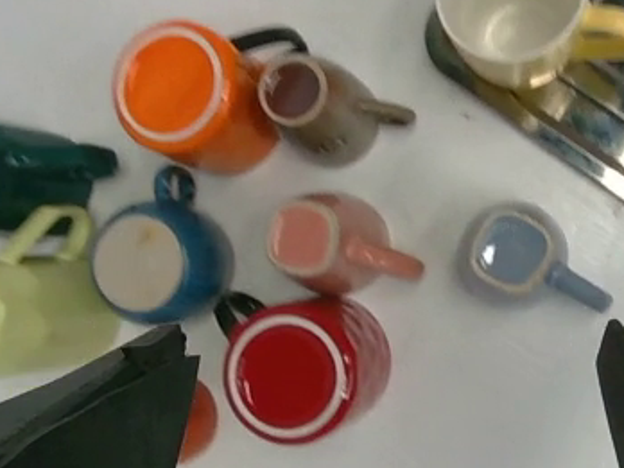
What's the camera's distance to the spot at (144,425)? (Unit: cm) approximately 12.4 cm
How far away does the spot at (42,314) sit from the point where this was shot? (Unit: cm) approximately 45.9 cm
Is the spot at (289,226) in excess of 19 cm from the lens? yes
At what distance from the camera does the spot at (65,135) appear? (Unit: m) approximately 0.557 m
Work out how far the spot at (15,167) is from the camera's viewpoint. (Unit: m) approximately 0.475 m
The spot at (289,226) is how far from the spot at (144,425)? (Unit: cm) approximately 28.5 cm
